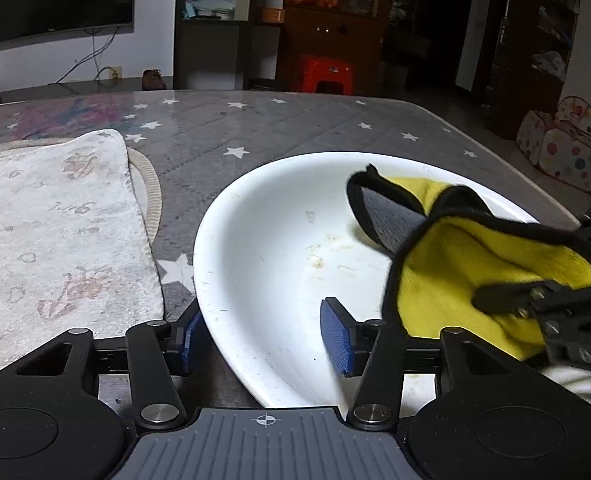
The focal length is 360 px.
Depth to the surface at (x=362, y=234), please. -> 24.0 centimetres.
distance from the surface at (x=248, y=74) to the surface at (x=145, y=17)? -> 75.7 centimetres.
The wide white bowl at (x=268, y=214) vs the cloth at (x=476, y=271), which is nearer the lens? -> The cloth.
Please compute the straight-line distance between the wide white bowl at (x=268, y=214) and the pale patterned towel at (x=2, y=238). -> 18.4 centimetres.
